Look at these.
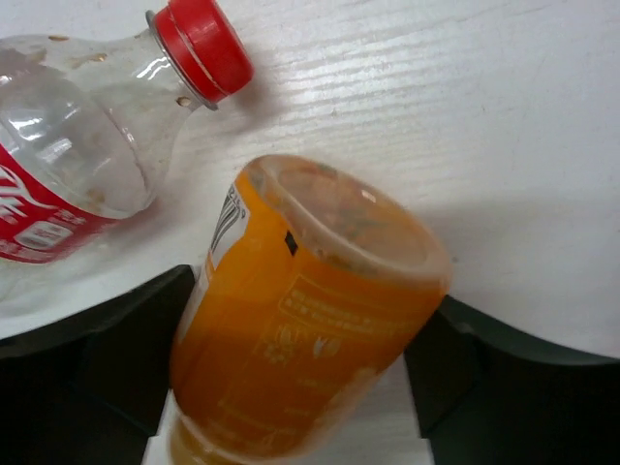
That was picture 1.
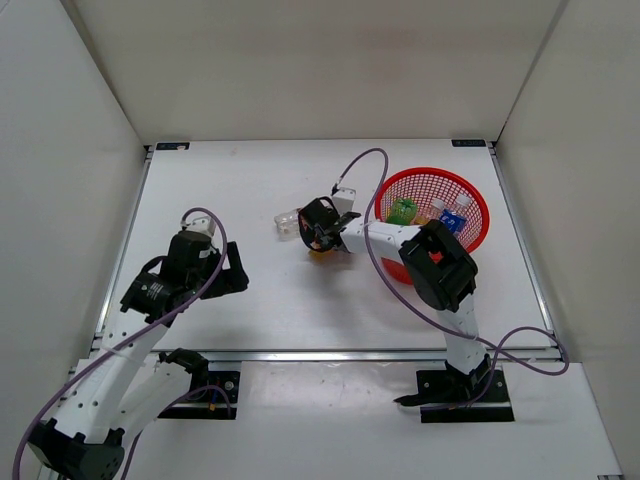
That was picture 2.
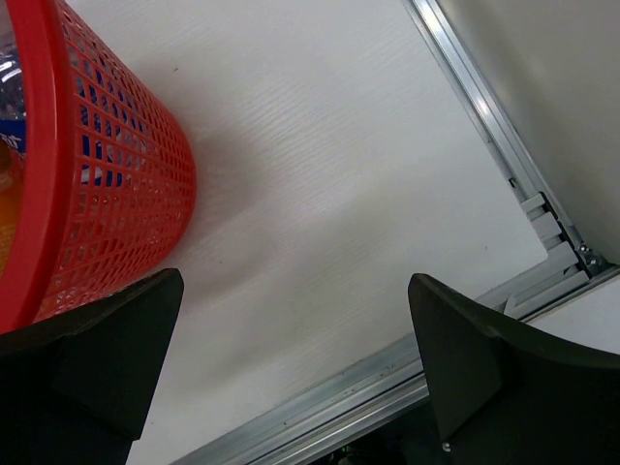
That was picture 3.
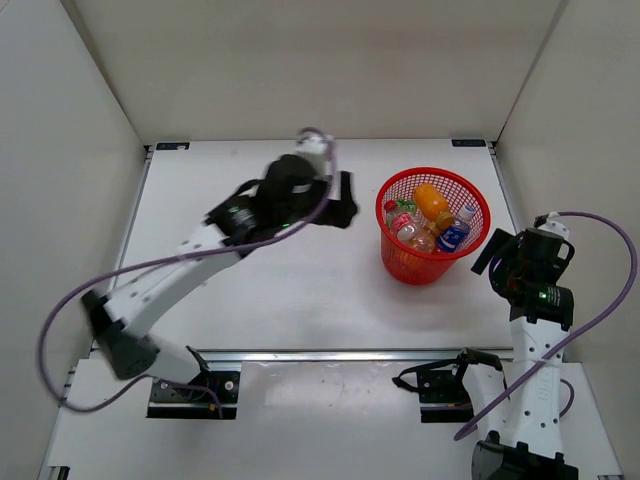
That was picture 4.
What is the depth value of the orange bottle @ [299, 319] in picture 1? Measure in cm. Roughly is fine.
9 cm
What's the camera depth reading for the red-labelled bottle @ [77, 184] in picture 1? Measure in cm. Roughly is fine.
11 cm
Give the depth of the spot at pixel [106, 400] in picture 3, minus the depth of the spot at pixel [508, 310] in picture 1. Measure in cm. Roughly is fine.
-6 cm
